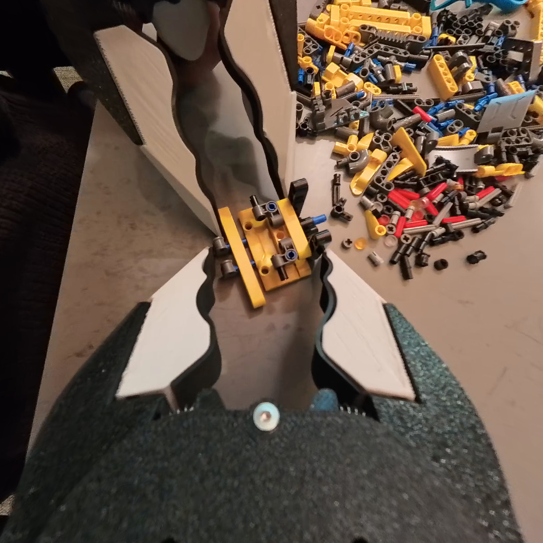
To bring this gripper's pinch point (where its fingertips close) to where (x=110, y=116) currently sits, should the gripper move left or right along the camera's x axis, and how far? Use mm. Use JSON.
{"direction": "left", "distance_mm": 123}

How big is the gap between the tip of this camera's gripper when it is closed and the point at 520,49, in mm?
280

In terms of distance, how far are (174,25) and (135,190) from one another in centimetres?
9.4

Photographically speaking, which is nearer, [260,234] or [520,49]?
[260,234]

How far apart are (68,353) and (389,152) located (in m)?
0.256

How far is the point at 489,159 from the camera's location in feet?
0.534

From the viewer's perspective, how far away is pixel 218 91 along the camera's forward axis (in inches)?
7.25

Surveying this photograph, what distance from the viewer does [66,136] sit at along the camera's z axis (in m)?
0.173

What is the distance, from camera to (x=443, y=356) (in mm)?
146

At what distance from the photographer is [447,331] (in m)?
0.150

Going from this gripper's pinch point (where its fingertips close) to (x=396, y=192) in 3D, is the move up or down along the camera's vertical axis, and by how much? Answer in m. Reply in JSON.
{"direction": "up", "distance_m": 0.043}

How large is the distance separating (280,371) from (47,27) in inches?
13.52

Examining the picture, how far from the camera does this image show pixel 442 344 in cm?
14.8

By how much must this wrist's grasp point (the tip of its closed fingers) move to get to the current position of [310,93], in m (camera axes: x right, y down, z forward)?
(0.032, -0.129, 0.031)

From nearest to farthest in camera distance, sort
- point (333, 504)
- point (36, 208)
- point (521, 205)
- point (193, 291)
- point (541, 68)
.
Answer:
point (333, 504) < point (193, 291) < point (36, 208) < point (521, 205) < point (541, 68)

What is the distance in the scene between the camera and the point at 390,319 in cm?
8.3

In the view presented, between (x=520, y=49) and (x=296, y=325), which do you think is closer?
(x=296, y=325)

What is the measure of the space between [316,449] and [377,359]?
0.034 metres

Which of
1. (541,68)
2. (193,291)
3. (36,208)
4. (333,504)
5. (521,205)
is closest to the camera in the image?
(333,504)

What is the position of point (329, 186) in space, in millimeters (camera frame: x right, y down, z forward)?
(43, -63, 170)

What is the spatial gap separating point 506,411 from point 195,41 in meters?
0.280

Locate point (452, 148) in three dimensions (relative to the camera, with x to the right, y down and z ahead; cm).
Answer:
(13.9, -9.5, 17.5)

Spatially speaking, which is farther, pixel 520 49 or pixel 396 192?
pixel 520 49

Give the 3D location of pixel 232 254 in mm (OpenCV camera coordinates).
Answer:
(-26, -11, 153)

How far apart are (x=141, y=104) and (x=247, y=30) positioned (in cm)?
5.9

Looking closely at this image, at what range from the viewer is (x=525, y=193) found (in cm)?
17.6

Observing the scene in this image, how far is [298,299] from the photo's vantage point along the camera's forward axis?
0.150 meters
